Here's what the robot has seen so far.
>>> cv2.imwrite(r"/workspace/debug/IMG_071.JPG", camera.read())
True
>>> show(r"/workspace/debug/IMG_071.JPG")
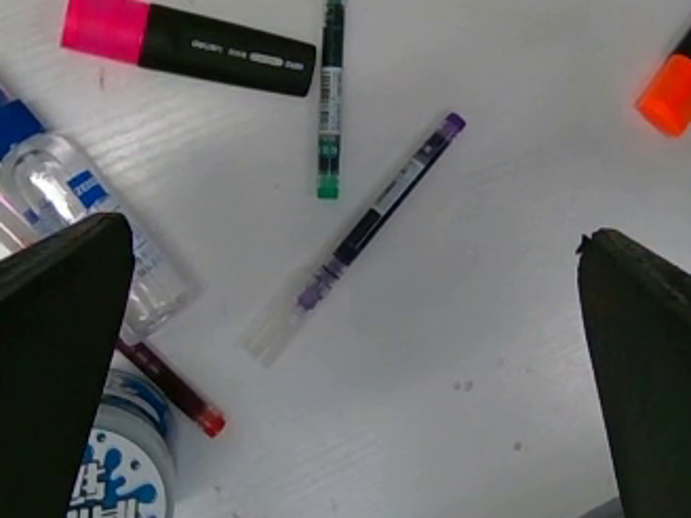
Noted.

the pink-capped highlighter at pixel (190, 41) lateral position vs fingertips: 76 mm to the left
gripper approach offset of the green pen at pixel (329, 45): 186 mm
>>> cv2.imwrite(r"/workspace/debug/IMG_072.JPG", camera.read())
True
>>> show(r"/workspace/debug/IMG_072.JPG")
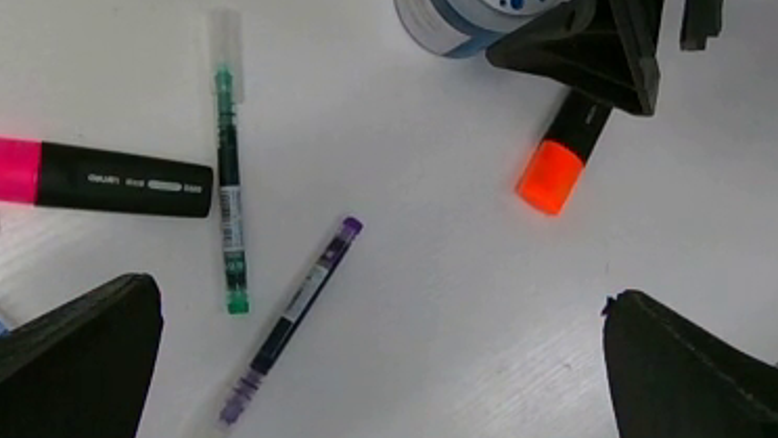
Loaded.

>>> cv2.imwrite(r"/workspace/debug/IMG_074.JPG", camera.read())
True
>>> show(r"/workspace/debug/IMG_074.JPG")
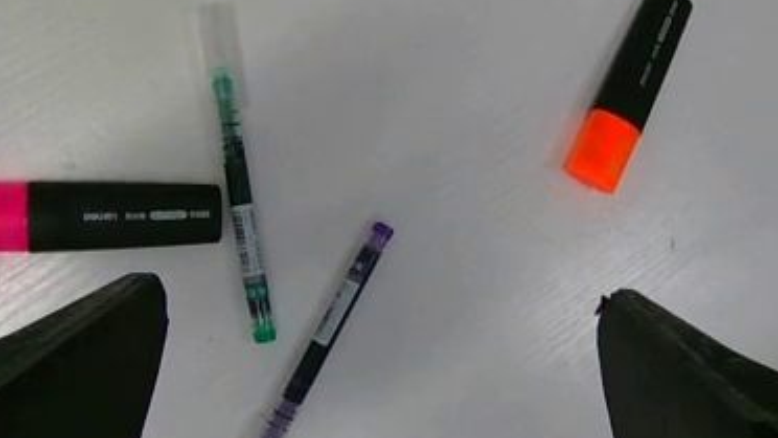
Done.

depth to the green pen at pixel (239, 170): 339 mm
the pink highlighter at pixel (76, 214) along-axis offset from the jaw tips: 114 mm
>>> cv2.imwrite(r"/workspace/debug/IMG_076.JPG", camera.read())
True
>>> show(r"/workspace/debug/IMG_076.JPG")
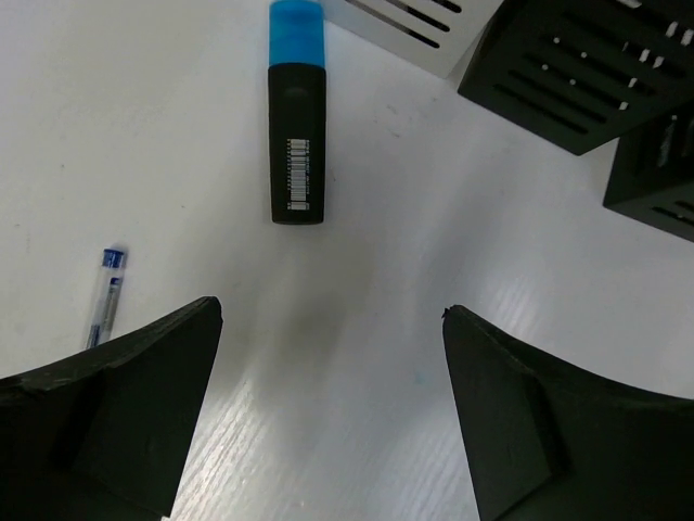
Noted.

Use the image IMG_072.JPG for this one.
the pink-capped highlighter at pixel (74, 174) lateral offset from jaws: 136 mm to the left
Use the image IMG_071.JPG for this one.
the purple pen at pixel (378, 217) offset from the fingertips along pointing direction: 128 mm
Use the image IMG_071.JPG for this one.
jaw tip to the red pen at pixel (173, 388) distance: 232 mm
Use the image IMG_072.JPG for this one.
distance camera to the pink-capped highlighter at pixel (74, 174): 343 mm
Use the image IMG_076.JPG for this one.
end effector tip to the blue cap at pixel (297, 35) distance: 132 mm
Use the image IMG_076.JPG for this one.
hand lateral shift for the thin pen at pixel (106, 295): 103 mm to the left
